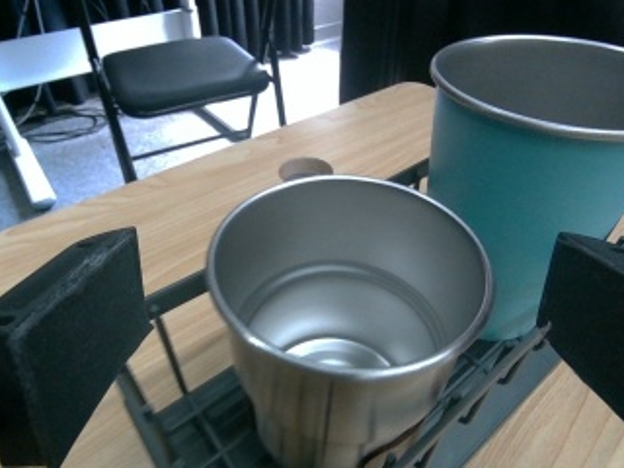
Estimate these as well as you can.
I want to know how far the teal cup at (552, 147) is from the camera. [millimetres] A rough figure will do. 122
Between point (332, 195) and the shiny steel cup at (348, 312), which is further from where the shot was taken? shiny steel cup at (348, 312)
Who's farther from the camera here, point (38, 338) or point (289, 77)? point (289, 77)
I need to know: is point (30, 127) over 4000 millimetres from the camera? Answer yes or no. no
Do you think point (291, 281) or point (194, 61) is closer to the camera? point (291, 281)
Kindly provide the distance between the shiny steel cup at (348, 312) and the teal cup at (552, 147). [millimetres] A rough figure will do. 97
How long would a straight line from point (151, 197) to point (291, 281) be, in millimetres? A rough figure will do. 235
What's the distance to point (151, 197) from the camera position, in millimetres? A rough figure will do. 357
